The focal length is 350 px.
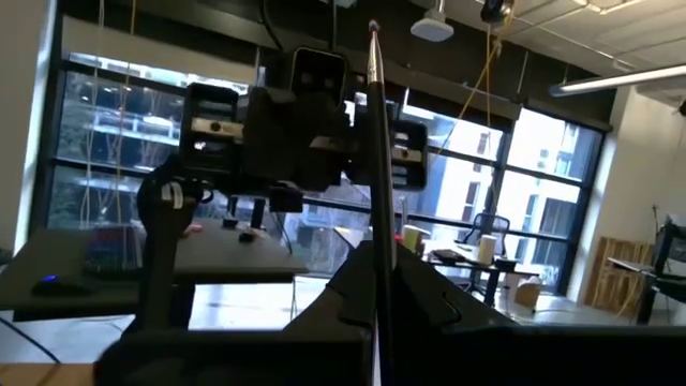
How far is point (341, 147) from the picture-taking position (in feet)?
0.849

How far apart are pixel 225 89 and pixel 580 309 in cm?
555.5

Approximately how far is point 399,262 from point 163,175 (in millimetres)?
522

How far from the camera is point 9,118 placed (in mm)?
2736

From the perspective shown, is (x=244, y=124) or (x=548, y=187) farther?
(x=548, y=187)

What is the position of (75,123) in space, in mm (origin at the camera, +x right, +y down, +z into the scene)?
(-2493, -624, 3114)

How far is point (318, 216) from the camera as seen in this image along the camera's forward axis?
3.877 m

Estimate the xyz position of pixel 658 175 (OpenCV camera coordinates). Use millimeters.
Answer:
(4327, -242, 4813)

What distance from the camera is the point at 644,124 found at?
15.298 ft

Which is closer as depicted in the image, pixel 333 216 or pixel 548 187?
pixel 333 216

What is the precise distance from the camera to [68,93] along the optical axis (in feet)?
10.013

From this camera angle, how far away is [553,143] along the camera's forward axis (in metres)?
4.594

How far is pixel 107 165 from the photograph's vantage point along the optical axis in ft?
10.618

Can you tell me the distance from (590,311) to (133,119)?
5.811 metres

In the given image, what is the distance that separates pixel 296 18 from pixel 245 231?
2.593 m

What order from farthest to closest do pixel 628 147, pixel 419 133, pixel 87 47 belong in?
pixel 628 147 → pixel 87 47 → pixel 419 133

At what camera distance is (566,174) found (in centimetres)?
475.2

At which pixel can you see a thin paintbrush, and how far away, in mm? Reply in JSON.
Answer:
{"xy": [376, 204], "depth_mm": 101}
